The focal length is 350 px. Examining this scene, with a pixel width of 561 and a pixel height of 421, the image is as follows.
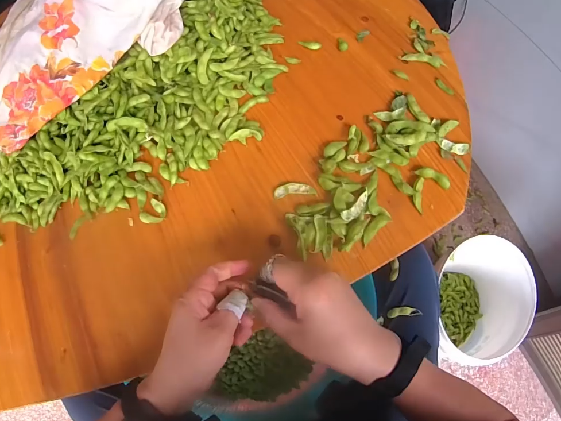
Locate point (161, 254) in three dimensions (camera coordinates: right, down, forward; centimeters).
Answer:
(-14.1, 5.4, 40.4)

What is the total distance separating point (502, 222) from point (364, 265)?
47.18 inches

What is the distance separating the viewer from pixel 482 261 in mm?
869

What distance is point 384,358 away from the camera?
0.903ft

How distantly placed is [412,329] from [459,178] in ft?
0.762

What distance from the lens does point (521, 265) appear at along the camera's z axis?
78.6 cm

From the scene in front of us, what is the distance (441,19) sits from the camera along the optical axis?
2.676 ft

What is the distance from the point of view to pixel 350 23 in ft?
1.751

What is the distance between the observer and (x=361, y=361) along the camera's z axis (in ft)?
0.893

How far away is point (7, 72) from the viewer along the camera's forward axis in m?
0.354

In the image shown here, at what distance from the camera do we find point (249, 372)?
1.916 feet

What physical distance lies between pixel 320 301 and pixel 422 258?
0.297m

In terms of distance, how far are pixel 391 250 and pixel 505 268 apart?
26.71 inches

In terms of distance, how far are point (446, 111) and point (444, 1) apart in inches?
23.01

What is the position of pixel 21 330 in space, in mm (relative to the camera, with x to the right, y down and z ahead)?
(-340, 173, 364)

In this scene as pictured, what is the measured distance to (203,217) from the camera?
417 millimetres

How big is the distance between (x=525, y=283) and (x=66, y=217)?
41.79 inches

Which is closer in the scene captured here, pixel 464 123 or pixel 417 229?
pixel 417 229

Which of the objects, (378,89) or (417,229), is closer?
(417,229)

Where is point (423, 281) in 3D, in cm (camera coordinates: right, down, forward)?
(22.0, 10.9, 50.0)
